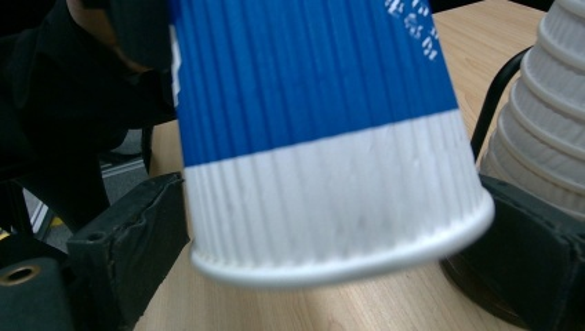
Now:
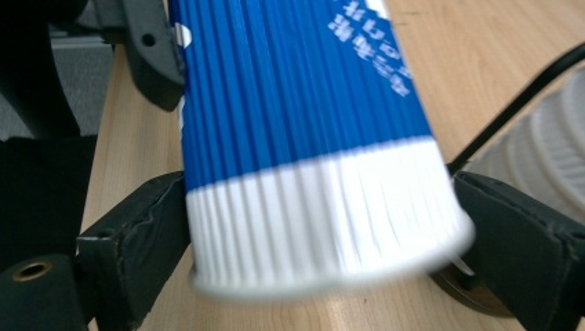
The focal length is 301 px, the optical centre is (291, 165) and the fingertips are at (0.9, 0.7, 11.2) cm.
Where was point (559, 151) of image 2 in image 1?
[534, 147]
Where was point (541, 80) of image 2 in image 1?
[493, 95]
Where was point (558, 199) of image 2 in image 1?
[554, 190]
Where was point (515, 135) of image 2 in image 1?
[493, 143]
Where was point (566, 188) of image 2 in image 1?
[555, 178]
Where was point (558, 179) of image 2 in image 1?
[544, 172]
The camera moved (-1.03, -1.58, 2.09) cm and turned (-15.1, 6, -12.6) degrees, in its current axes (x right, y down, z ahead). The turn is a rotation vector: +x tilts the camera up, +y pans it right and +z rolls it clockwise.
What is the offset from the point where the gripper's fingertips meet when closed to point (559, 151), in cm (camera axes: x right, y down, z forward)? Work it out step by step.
In image 1: (534, 147)
Lens distortion: small
Corrected for the turn = (534, 147) rotated by (15.1, -6, 12.6) degrees = (498, 118)
Shift in x = 498 - 559 = -61 px
Pixels from centre = 498 - 291 = 207 px
Depth = (focal length * move right - pixels from centre * move ahead) / shift = (301 * (-1.03) - 207 * 2.09) / (-61) = (-310.03 - 432.63) / (-61) = -742.66 / (-61) = 12.2 cm
Right of the camera = (x - centre x) * depth / focal length = (559 - 291) * 12.2 / 301 = 10.9 cm
Down from the camera = (y - centre y) * depth / focal length = (151 - 165) * 12.2 / 301 = -0.6 cm
From the fingertips = (right, down, depth) - fingertips = (10.9, -0.6, 12.2) - (0.9, 0.7, 11.2) = (10.0, -1.3, 1.0) cm
Would closing now pinch that exact spot? no
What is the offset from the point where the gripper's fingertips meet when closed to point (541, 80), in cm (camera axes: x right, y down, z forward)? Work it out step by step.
In image 1: (493, 95)
Lens distortion: small
Corrected for the turn = (493, 95) rotated by (15.1, -6, 12.6) degrees = (483, 58)
Shift in x = 483 - 541 = -58 px
Pixels from centre = 483 - 291 = 192 px
Depth = (focal length * move right - pixels from centre * move ahead) / shift = (301 * (-1.03) - 192 * 2.09) / (-58) = (-310.03 - 401.28) / (-58) = -711.31 / (-58) = 12.3 cm
Right of the camera = (x - centre x) * depth / focal length = (541 - 291) * 12.3 / 301 = 10.2 cm
Down from the camera = (y - centre y) * depth / focal length = (80 - 165) * 12.3 / 301 = -3.5 cm
From the fingertips = (right, down, depth) - fingertips = (10.2, -3.5, 12.3) - (0.9, 0.7, 11.2) = (9.3, -4.2, 1.1) cm
Would closing now pinch that exact spot? no
